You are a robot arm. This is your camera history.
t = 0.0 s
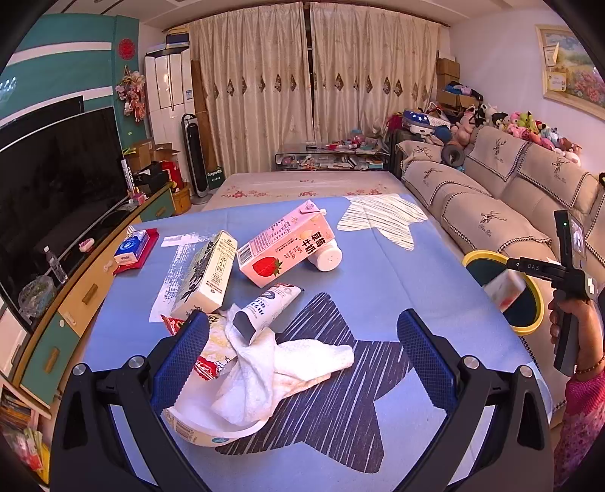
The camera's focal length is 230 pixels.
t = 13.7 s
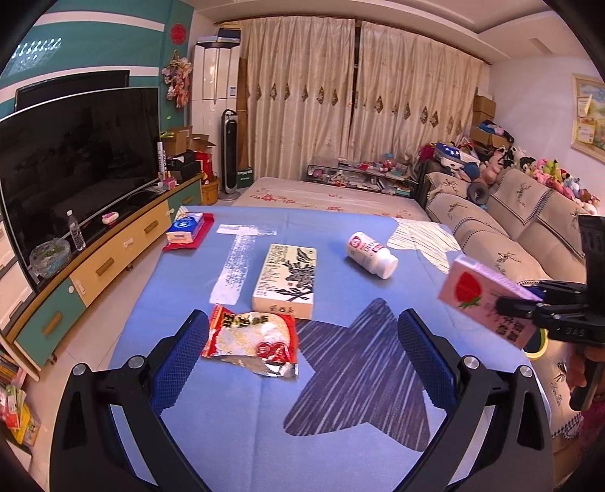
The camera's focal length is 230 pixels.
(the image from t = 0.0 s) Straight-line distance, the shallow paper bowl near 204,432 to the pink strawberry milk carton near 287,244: 8.7 inches.
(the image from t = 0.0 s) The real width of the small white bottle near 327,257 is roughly 1.6 inches.
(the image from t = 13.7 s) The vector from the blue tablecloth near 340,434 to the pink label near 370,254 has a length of 10.1 inches.
